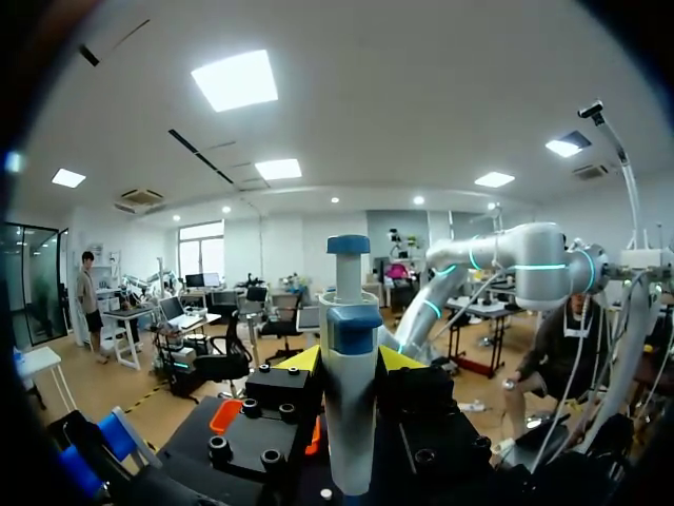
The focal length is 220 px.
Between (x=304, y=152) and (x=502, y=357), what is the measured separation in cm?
358.4

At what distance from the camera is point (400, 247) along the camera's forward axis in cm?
235.4

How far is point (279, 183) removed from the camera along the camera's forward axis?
354.6cm

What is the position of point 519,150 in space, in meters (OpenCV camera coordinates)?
(2.397, -1.591, 2.131)

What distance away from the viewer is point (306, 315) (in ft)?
7.02

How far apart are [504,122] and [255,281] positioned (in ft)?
16.04

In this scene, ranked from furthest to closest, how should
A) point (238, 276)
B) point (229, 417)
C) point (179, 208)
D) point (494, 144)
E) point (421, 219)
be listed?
point (421, 219) → point (238, 276) → point (179, 208) → point (494, 144) → point (229, 417)

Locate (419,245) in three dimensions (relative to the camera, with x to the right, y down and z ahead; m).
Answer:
(0.802, -0.212, 2.419)

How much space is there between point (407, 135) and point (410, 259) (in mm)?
1463

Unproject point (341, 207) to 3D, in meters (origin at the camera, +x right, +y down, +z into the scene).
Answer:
(-0.148, -1.333, 5.138)

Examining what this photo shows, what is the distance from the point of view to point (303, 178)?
3482 millimetres

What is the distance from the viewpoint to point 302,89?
1.40 metres

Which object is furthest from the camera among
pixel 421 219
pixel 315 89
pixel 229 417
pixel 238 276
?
pixel 421 219

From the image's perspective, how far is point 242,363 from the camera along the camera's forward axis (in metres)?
1.42

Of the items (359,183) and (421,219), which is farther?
(421,219)

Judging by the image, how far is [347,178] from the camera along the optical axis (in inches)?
142.65

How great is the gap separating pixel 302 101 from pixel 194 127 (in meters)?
1.12

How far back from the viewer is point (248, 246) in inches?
200.36

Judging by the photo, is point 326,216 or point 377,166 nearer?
point 377,166

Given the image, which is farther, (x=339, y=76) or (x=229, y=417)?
(x=339, y=76)

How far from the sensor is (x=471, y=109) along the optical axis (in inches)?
61.77

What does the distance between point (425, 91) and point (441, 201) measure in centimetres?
371.3

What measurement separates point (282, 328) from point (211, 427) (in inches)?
86.55
